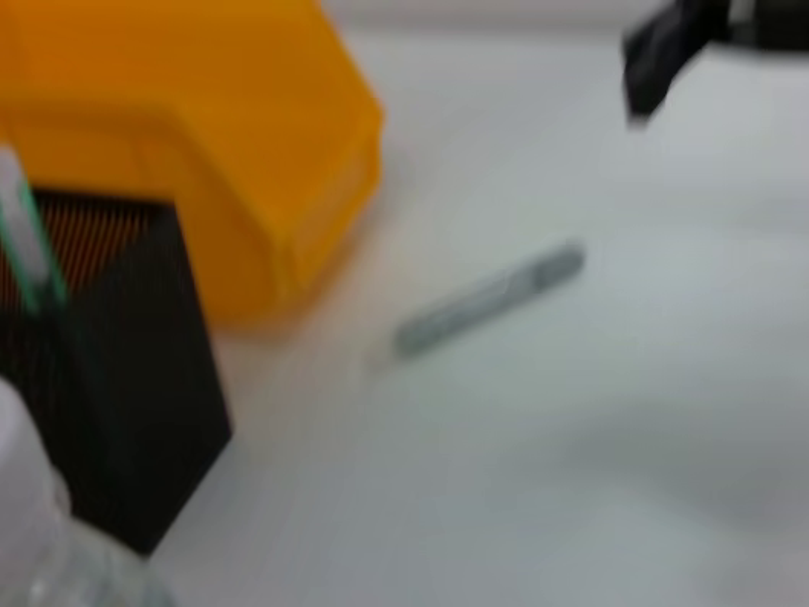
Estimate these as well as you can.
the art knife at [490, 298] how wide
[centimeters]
The art knife at [490, 298]: about 1.7 cm.
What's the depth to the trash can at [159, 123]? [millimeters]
I'd say 365 mm.
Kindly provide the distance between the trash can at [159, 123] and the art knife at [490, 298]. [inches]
roughly 6.4 in
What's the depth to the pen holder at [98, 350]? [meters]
Estimated at 0.283 m.
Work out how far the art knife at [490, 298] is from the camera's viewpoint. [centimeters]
The depth is 42.9 cm.
